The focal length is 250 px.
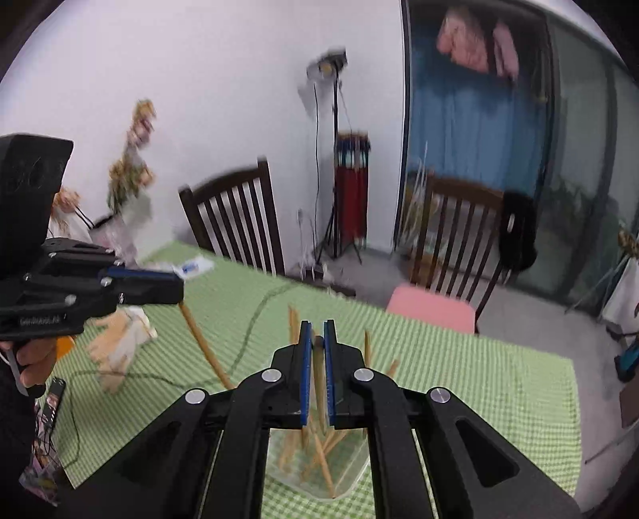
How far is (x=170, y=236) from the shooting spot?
847 mm

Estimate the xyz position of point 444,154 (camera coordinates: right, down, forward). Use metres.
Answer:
(1.459, -1.258, 2.340)

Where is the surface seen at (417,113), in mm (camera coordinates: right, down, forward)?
(1140, -1699, 2236)

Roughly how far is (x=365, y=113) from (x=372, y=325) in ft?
4.705

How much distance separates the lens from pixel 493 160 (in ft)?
6.719

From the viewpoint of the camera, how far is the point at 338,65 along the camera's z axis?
1.107 meters

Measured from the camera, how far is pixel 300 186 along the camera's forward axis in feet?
5.183

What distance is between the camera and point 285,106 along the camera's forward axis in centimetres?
121.8

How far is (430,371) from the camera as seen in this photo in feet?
1.296

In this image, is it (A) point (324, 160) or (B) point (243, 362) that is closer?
(B) point (243, 362)

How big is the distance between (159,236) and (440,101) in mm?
2846

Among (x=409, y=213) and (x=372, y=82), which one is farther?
(x=409, y=213)

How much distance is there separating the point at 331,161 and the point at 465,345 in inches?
57.44

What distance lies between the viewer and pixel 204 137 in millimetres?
846

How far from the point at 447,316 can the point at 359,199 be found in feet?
3.280

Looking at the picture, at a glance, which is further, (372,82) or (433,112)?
(433,112)

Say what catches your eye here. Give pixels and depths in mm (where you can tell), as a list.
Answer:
- clear container (343,475)
- pink cushion (431,307): 872 mm
- cable (248,331)
- flower vase (116,231): 516 mm

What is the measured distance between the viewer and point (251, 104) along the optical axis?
1.002m
